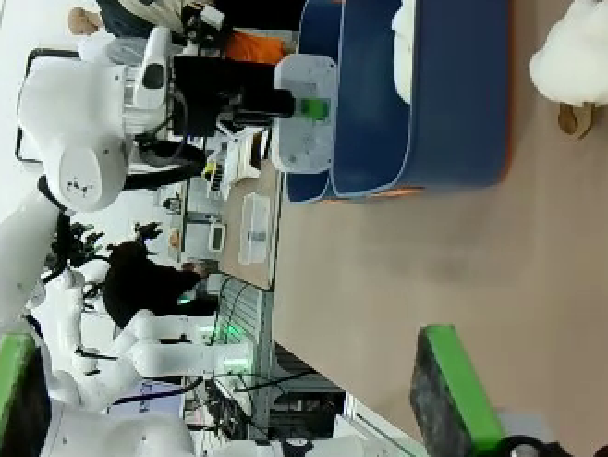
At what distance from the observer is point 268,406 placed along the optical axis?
2150 millimetres

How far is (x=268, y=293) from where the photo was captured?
2.174 metres

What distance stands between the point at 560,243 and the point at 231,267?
228.1cm

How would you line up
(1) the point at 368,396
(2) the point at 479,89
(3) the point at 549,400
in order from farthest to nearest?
1. (1) the point at 368,396
2. (2) the point at 479,89
3. (3) the point at 549,400

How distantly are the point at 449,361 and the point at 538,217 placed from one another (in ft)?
1.346

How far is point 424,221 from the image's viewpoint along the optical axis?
71.0cm

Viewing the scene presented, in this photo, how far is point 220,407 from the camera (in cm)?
244.1

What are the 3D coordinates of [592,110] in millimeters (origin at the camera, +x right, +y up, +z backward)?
(200, 78, -429)

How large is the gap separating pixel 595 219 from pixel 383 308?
0.401 m

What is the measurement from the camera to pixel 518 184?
0.532 meters

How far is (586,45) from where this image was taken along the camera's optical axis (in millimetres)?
391

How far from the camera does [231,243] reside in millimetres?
2760

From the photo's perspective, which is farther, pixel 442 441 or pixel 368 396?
pixel 368 396

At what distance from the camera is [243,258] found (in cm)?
251.4

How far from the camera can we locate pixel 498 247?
0.560 m

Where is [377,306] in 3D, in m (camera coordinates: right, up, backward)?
(0.091, -0.097, -0.822)

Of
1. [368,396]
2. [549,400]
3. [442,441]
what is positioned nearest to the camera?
[442,441]

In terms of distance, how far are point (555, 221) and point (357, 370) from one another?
441 mm

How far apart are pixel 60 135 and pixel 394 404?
1.539 feet

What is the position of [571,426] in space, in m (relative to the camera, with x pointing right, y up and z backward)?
(0.186, -0.141, -0.430)

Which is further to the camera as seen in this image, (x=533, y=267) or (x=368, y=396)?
(x=368, y=396)

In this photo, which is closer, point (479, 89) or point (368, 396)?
point (479, 89)

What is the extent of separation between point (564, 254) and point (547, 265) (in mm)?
23
